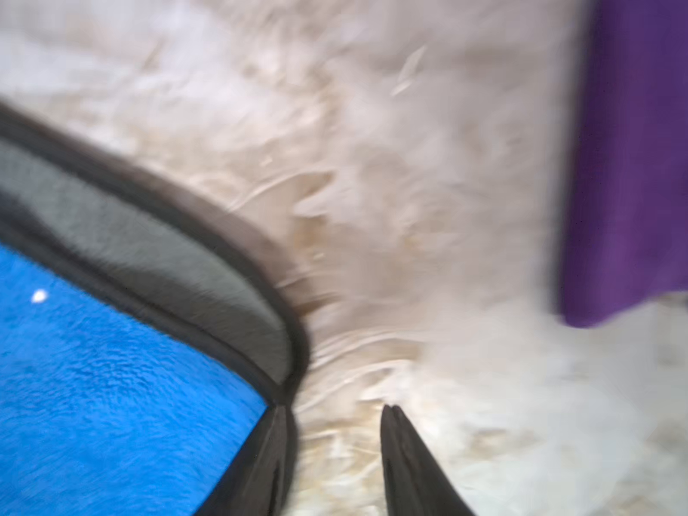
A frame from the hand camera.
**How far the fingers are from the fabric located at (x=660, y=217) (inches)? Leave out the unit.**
7.7

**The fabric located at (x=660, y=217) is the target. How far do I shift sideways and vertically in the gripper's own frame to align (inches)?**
6.8 right; 1.4 up

